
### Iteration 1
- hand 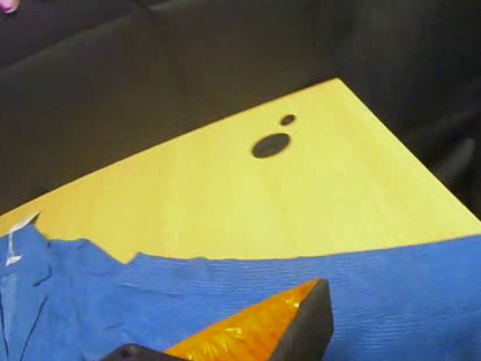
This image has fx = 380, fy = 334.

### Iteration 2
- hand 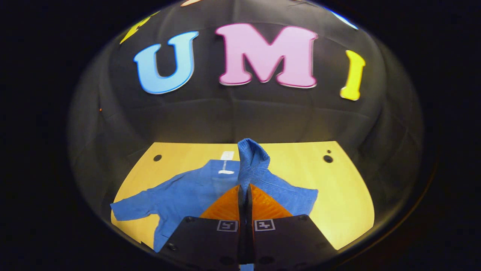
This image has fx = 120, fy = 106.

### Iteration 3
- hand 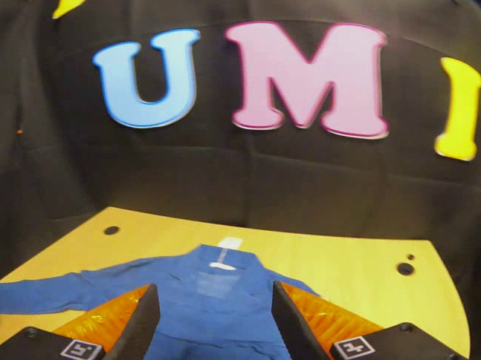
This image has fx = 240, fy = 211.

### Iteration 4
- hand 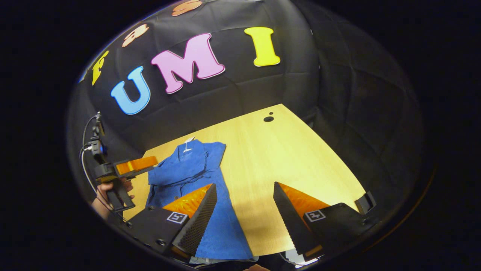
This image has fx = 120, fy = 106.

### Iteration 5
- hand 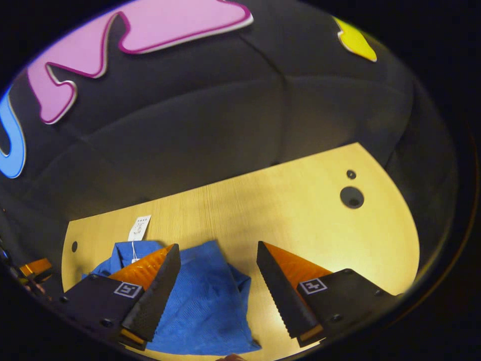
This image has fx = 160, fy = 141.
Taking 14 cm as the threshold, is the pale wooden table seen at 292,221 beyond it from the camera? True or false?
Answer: True.
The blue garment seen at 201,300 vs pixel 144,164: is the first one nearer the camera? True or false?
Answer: True.
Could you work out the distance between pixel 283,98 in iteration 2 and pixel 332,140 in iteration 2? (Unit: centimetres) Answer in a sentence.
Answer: I get 43.6 cm.
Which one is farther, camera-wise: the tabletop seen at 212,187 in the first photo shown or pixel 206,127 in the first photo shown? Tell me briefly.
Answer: Probably pixel 206,127 in the first photo shown.
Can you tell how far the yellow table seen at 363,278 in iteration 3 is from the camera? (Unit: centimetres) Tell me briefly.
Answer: 45.8 cm from the camera.
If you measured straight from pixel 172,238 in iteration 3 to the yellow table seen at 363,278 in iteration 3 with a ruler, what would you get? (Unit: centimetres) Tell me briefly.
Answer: Approximately 52.5 cm.
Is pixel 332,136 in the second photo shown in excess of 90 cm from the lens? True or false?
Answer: False.
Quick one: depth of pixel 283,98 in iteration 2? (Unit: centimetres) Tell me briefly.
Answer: Roughly 42.4 cm from the viewpoint.
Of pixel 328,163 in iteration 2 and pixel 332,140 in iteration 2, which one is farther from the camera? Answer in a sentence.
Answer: Pixel 332,140 in iteration 2, it's more distant.
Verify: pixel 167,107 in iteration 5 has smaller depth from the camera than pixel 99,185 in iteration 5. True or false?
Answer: True.
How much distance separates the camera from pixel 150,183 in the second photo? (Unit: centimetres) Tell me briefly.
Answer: Around 37.8 cm.
